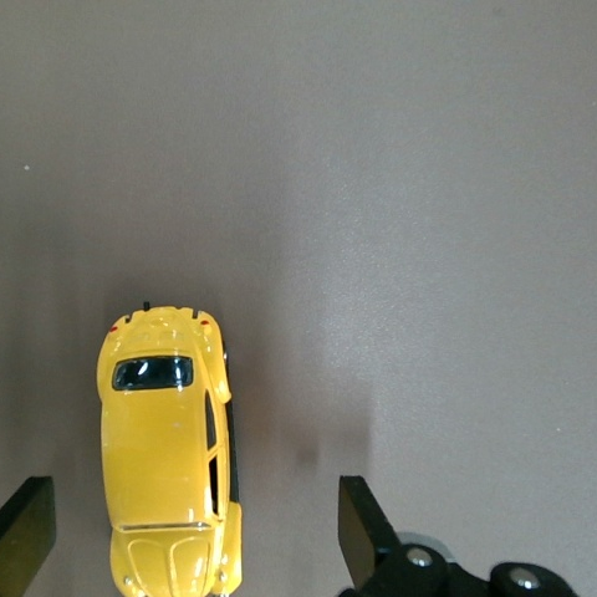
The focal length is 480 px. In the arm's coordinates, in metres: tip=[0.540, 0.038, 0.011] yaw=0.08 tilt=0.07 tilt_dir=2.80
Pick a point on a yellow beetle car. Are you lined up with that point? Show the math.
Yellow beetle car: at (167, 453)
Going straight down, the gripper lands at: (197, 486)
Offset right in the picture ≈ -0.008 m
Offset up in the picture ≈ 0.017 m
Picture right, in the arm's axes = (cos(yaw), sin(yaw)) = (cos(0.08), sin(0.08)) = (0.997, 0.080)
Picture up, in the arm's axes = (-sin(yaw), cos(yaw)) = (-0.080, 0.997)
Move = offset right * picture right + offset up * picture up = -0.008 * (0.997, 0.080) + 0.017 * (-0.080, 0.997) = (-0.009, 0.016) m
Target = tip + move = (0.540, 0.038) + (-0.009, 0.016) = (0.531, 0.054) m
Length of the move = sqrt((-0.009)^2 + 0.016^2) = 0.018 m
Lined up (within 0.02 m)? 0.018 < 0.02, so yes
